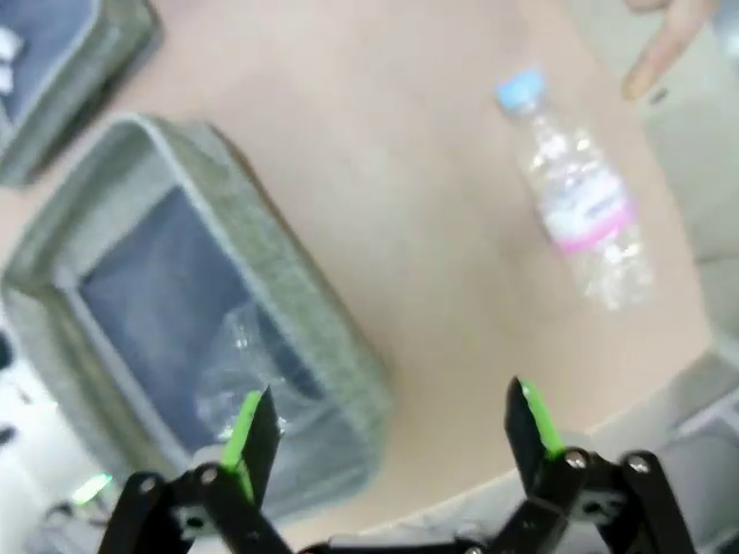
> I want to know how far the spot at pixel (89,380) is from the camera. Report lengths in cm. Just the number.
30.7
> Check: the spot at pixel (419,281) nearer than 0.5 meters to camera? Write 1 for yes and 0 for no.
1
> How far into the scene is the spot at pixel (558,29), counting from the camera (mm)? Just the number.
250
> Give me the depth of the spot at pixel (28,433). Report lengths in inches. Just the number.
16.5
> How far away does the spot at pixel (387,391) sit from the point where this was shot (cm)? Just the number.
29.9
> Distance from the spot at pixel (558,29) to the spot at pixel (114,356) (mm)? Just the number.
453
